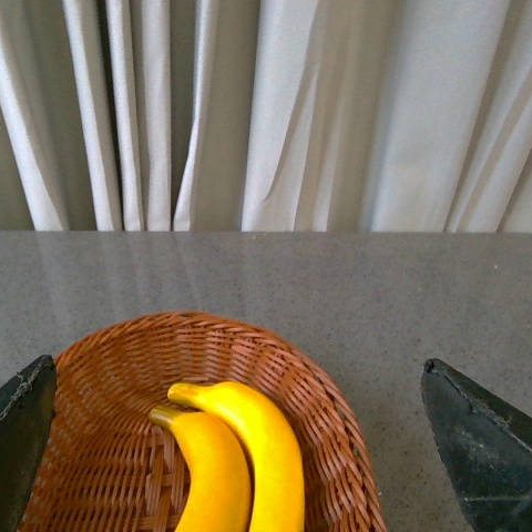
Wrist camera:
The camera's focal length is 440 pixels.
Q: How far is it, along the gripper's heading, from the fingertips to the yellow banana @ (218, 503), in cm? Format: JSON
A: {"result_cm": 7.7}
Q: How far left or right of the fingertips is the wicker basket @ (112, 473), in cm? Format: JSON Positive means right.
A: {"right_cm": -7.4}
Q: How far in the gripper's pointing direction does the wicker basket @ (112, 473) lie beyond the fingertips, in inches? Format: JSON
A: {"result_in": 4.9}
